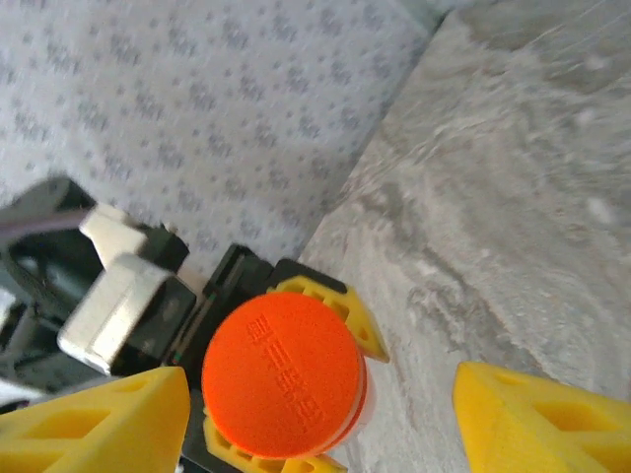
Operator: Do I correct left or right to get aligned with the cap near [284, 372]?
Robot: left
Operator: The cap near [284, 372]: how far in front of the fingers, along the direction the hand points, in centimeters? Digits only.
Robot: 1.9
